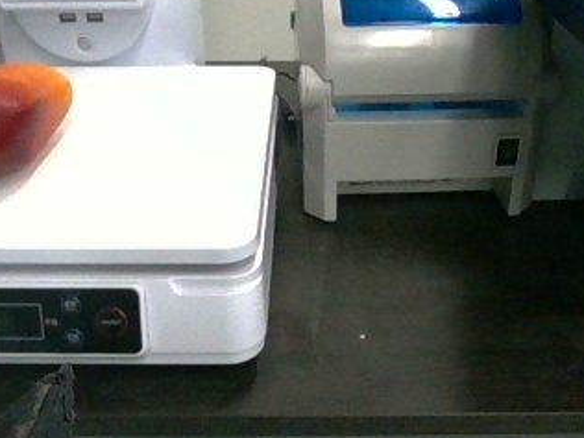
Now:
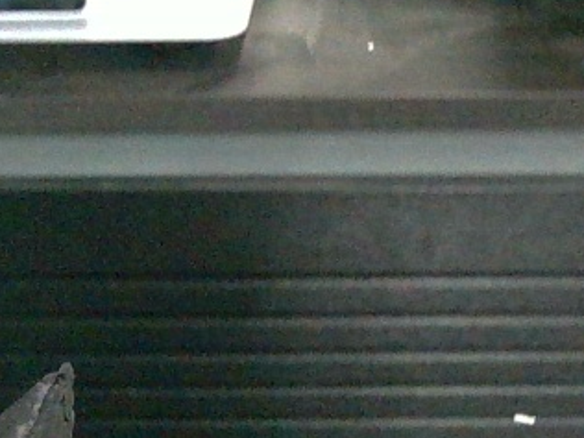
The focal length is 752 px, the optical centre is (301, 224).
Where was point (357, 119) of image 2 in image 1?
[350, 423]
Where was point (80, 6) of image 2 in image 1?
[137, 350]
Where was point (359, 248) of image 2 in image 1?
out of view
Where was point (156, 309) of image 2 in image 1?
out of view
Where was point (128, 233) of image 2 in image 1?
out of view
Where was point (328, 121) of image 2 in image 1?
[327, 424]
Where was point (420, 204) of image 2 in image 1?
out of view
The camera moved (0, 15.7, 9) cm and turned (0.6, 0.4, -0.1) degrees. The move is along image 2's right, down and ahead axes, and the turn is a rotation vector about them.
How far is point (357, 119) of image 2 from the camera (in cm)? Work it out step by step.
In image 1: (350, 423)
Lens distortion: small
With the camera's turn undone = (350, 423) rotated by (-0.6, -0.4, 0.1) degrees = (345, 431)
Disparity in y = 431 − 119 = 312 px
Pixels from centre = 431 − 224 = 207 px
Depth = (focal length × move down − pixels from centre × move ahead) ÷ disparity = (752 × 15.7 − 207 × 9) ÷ 312 = (11806.4 − 1863) ÷ 312 = 9943.4 ÷ 312 = 31.9 cm
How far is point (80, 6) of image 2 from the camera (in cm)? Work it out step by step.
In image 1: (137, 350)
Lens distortion: small
With the camera's turn undone = (137, 350) rotated by (-0.6, -0.4, 0.1) degrees = (131, 358)
Disparity in y = 358 − 6 = 352 px
Pixels from centre = 358 − 224 = 134 px
Depth = (focal length × move down − pixels from centre × move ahead) ÷ disparity = (752 × 15.7 − 134 × 9) ÷ 352 = (11806.4 − 1206) ÷ 352 = 10600.4 ÷ 352 = 30.1 cm
